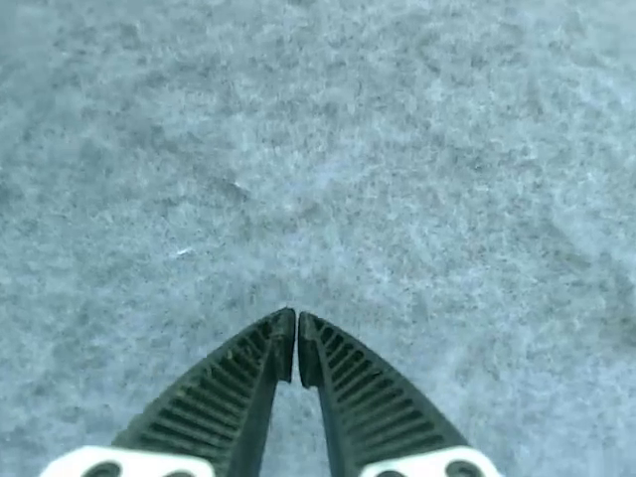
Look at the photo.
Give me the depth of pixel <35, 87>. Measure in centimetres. 16.2 cm
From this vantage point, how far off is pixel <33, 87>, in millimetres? 162 mm
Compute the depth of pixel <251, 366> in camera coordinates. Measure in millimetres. 102 mm
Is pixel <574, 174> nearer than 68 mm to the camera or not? No
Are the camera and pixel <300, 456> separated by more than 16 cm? No
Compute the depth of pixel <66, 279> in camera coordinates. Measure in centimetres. 14.5 cm
